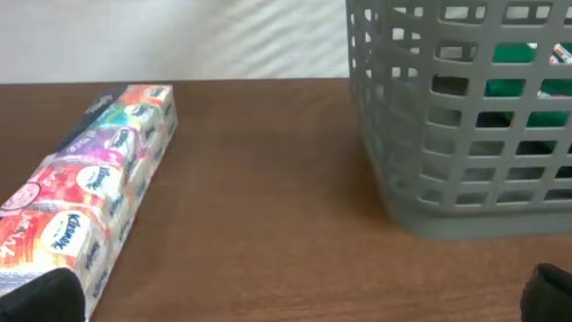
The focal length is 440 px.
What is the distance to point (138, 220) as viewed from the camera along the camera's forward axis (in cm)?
37.6

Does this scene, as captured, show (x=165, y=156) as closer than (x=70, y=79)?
Yes

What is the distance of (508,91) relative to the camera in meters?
0.258

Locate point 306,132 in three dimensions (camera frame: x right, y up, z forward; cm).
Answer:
(2.4, 3.3, 49.3)

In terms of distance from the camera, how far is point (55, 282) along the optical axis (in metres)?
0.088

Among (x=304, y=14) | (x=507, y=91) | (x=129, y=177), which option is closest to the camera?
(x=507, y=91)

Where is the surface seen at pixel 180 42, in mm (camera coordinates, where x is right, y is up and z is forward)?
(-143, 161, 592)

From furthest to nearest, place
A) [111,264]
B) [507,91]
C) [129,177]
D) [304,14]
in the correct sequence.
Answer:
[304,14], [129,177], [111,264], [507,91]

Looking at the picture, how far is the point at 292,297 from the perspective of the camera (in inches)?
12.11

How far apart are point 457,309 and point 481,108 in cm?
13.9

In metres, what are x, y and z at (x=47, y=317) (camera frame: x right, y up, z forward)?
(-0.044, -0.029, 0.085)

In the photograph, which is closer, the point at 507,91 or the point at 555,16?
the point at 555,16

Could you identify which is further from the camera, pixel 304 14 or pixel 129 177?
pixel 304 14

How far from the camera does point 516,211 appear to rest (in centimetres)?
33.2

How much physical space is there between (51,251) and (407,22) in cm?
25.0

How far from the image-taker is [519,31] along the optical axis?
225mm

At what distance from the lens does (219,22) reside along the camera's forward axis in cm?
57.7

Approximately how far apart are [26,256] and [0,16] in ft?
1.462

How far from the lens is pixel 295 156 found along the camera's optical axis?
17.86 inches

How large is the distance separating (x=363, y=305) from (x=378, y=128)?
134mm

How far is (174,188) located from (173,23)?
0.270 meters

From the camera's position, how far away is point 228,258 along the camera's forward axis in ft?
1.111

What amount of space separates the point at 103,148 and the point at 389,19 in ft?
0.796
